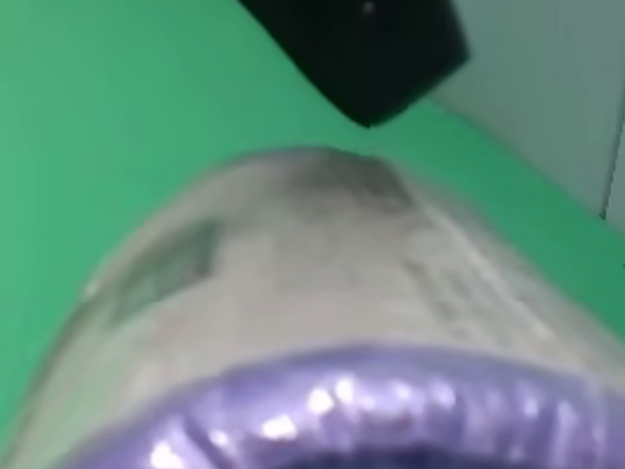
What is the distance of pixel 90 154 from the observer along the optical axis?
686mm

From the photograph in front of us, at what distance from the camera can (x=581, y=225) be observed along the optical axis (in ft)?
2.156

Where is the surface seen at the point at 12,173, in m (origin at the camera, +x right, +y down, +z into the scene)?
(-0.141, -0.029, 0.668)

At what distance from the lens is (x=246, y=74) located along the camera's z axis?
29.83 inches

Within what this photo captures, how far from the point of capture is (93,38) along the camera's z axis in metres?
0.784

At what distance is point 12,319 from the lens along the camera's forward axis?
577 mm

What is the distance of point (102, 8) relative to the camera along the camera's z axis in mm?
816

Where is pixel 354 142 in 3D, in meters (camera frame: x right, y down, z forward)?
(0.021, -0.046, 0.708)

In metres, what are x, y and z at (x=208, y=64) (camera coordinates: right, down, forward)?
(-0.056, -0.091, 0.766)

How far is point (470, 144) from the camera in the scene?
0.708 metres

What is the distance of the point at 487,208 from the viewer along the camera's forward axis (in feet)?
2.183

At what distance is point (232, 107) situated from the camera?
2.395 feet
